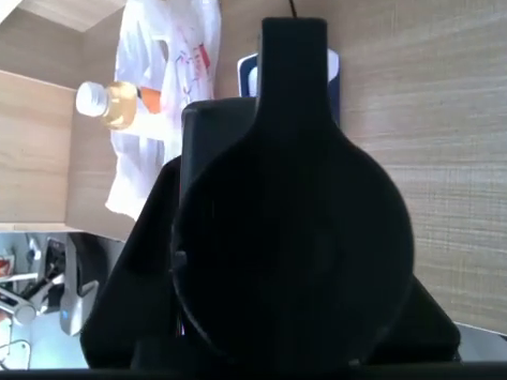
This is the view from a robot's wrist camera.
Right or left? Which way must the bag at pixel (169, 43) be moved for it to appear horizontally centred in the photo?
Right.
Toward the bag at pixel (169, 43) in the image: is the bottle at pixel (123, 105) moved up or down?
Up.
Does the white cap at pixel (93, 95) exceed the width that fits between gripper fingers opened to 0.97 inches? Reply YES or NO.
YES.
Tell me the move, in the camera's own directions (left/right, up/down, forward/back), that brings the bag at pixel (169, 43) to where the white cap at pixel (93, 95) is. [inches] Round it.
3 inches to the left, 3 inches down, 2 inches back.
